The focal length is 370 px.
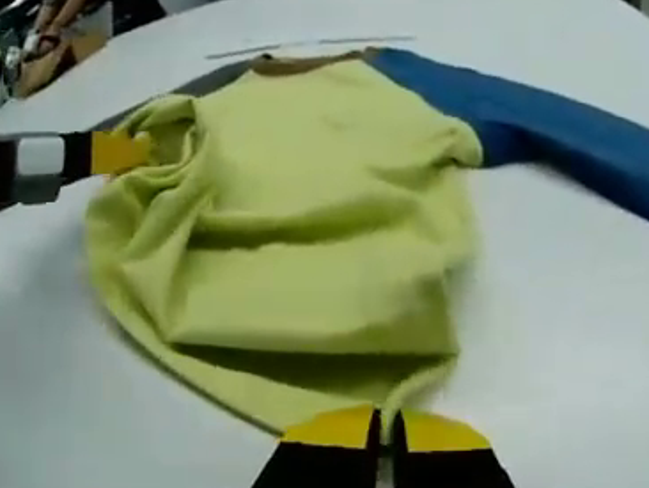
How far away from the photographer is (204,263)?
0.180 m

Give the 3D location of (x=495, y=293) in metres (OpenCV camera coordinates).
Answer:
(0.069, 0.021, 0.140)

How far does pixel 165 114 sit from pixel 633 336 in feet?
0.917

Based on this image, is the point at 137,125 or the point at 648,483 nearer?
the point at 648,483

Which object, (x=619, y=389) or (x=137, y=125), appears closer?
(x=619, y=389)

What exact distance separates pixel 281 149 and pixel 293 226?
0.261 ft

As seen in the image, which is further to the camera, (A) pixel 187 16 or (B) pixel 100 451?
(A) pixel 187 16

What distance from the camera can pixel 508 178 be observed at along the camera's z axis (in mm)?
188

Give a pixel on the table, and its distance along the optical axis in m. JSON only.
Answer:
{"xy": [642, 380], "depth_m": 0.097}

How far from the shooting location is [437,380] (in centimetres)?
12.1

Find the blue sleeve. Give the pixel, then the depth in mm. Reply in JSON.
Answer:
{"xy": [642, 178], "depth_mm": 153}

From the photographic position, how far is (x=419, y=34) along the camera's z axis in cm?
37.9

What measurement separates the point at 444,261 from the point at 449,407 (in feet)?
0.195

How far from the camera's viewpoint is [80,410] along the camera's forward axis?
0.458 feet

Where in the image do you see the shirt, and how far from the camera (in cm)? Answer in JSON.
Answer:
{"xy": [305, 219], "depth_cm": 17.8}

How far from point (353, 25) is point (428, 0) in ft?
0.592

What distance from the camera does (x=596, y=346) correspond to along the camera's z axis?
0.113 metres

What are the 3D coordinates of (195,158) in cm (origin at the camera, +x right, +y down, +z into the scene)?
(-7.1, -4.5, 19.3)

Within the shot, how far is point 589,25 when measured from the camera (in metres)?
0.374

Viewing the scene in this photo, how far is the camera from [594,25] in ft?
1.223
